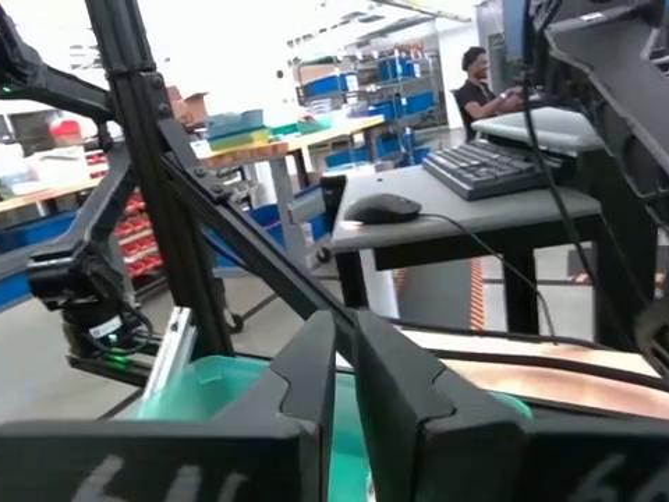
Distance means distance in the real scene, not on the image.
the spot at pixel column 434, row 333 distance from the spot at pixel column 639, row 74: 0.26m
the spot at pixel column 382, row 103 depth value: 4.95m
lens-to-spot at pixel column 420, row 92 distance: 5.01m
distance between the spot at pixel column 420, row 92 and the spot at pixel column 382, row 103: 0.44m
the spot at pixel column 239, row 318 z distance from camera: 2.45m
